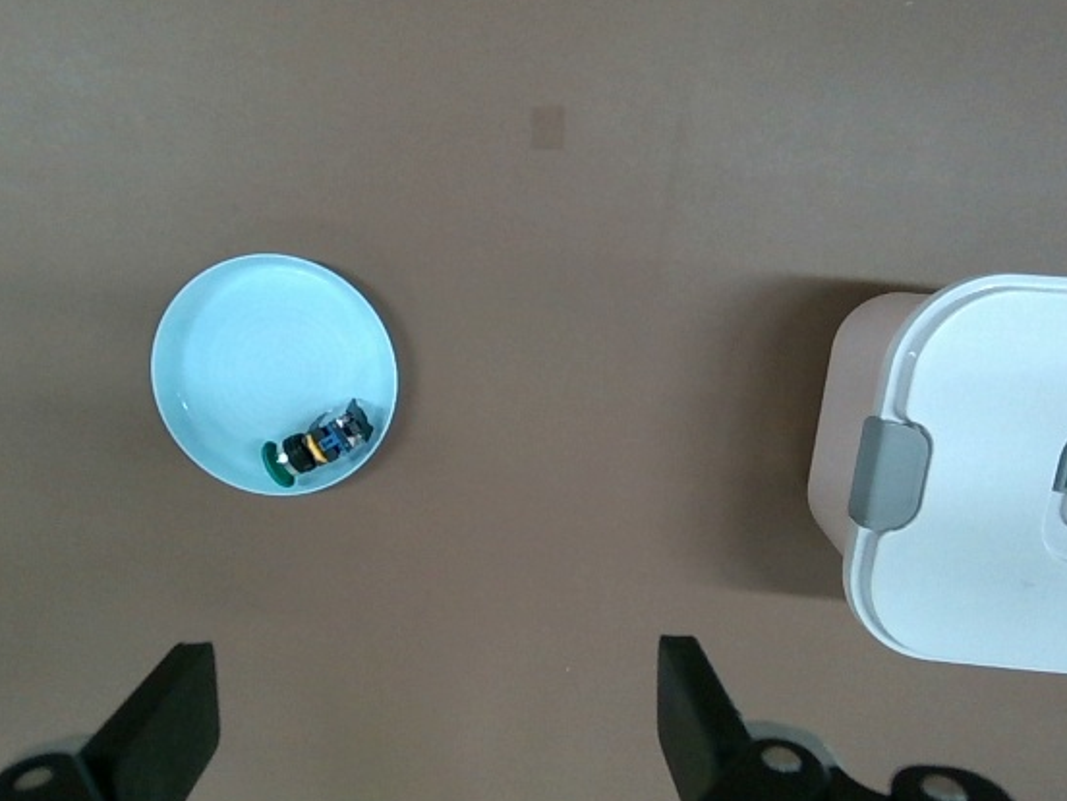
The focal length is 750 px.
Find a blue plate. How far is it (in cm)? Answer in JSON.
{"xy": [271, 341], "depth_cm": 57.3}
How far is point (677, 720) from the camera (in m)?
0.133
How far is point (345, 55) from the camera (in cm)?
53.3
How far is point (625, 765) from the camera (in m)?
0.640
